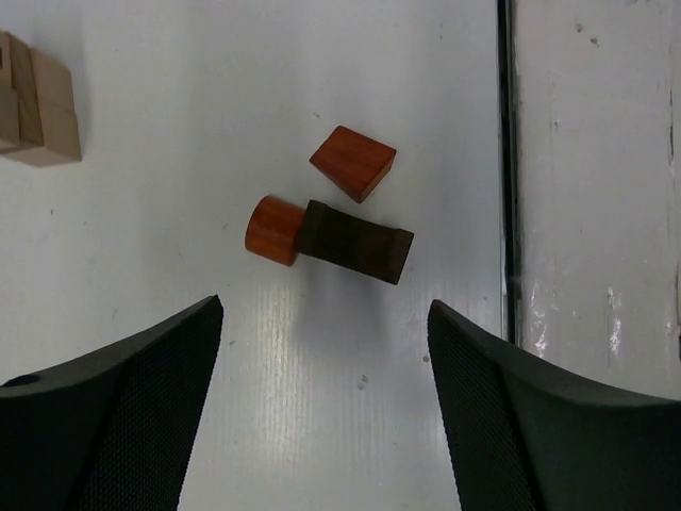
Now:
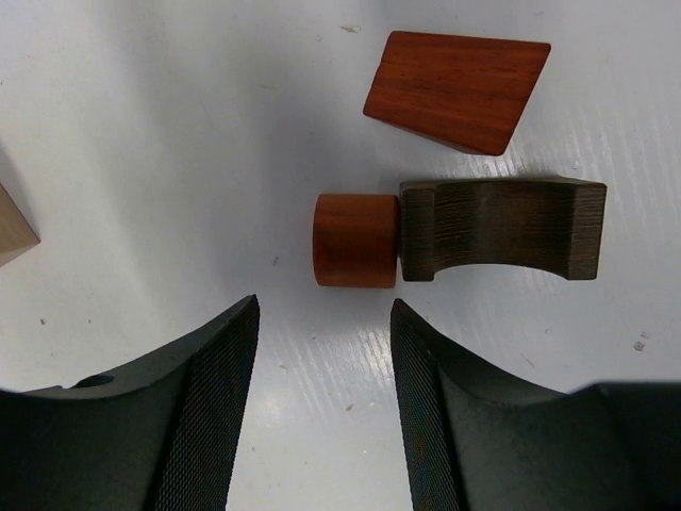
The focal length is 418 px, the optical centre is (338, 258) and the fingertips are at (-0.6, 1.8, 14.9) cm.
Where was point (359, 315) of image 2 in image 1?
[263, 278]
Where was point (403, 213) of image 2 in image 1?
[304, 215]
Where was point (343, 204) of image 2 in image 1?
[276, 205]
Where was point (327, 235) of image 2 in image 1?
[260, 217]
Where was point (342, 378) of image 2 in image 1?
[235, 319]
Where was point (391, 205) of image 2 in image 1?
[302, 215]
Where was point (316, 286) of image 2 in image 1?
[244, 250]
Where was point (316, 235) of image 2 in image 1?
[254, 215]
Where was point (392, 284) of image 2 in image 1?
[289, 264]
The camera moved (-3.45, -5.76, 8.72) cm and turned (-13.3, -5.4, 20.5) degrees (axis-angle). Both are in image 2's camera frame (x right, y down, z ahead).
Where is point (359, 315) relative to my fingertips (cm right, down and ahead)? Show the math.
In image 1: (263, 278)
Lens distortion: small
Corrected for the turn = (263, 278) rotated by (13.3, 5.4, -20.5) degrees = (296, 201)
Shift in y = 201 - 315 = -114 px
Pixels from centre = 201 - 258 = -57 px
Depth = (focal length · move down - pixels from centre · move ahead) / shift = (418 · (-5.76) - (-57) · 8.72) / (-114) = (-2407.68 - (-497.04)) / (-114) = -1910.64 / (-114) = 16.8 cm
Right of the camera = (x - centre x) · depth / focal length = (359 - 338) · 16.8 / 418 = 0.8 cm
Down from the camera = (y - centre y) · depth / focal length = (315 - 258) · 16.8 / 418 = 2.3 cm
From the fingertips = (right, down, depth) - fingertips = (0.8, 2.3, 16.8) - (-0.6, 1.8, 14.9) = (1.4, 0.5, 1.9) cm
If I closed now, would that point be between the fingertips? maybe
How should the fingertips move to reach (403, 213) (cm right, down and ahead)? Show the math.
In image 1: (304, 215)
Lens distortion: small
Corrected for the turn = (304, 215) rotated by (13.3, 5.4, -20.5) degrees = (311, 124)
Shift in x = 311 - 403 = -92 px
Pixels from centre = 311 - 338 = -27 px
Depth = (focal length · move right - pixels from centre · move ahead) / shift = (418 · (-3.45) - (-27) · 8.72) / (-92) = (-1442.1 - (-235.44)) / (-92) = -1206.66 / (-92) = 13.1 cm
Right of the camera = (x - centre x) · depth / focal length = (403 - 338) · 13.1 / 418 = 2.0 cm
Down from the camera = (y - centre y) · depth / focal length = (213 - 258) · 13.1 / 418 = -1.4 cm
From the fingertips = (right, down, depth) - fingertips = (2.0, -1.4, 13.1) - (-0.6, 1.8, 14.9) = (2.6, -3.2, -1.8) cm
If I closed now, would that point be between the fingertips? no
